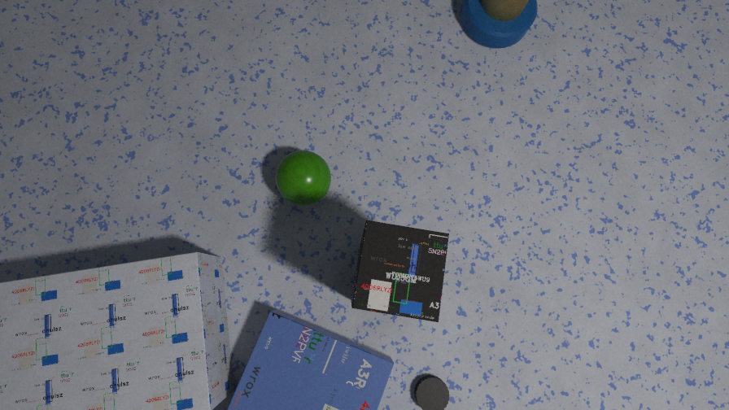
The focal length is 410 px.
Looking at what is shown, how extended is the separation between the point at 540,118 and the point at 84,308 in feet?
1.990

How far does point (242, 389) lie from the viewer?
17.75 inches

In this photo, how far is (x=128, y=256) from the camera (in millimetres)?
521

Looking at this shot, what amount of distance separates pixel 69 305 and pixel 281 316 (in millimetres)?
216

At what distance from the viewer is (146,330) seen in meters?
0.422

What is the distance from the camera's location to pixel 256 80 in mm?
574

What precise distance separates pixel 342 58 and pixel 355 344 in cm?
39.0

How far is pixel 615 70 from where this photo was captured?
597 mm

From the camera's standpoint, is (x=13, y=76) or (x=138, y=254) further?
(x=13, y=76)

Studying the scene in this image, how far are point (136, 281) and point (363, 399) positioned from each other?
0.905ft

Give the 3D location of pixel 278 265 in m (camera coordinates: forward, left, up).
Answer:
(0.525, 0.110, -0.078)

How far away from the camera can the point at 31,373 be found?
41.0 centimetres

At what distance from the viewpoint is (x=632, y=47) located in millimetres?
606

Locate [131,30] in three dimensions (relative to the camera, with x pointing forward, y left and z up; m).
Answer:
(0.582, 0.332, 0.248)

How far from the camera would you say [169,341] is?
1.381 ft

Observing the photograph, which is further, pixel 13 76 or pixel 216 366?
pixel 13 76

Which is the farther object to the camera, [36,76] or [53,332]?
[36,76]
